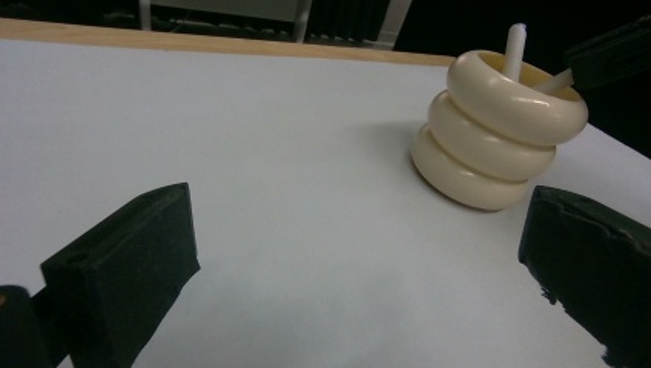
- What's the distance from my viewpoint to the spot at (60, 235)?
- 6.3 in
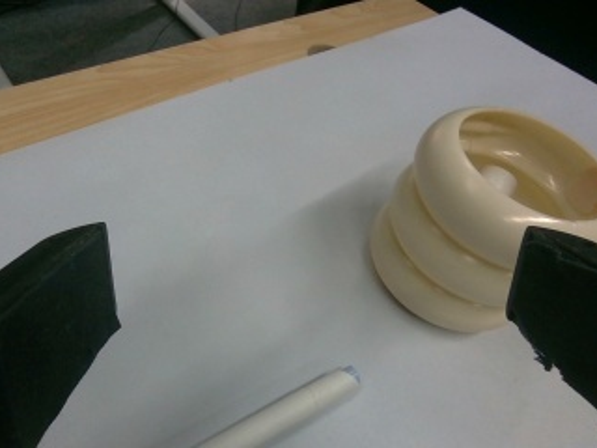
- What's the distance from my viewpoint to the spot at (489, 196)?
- 7.3 in
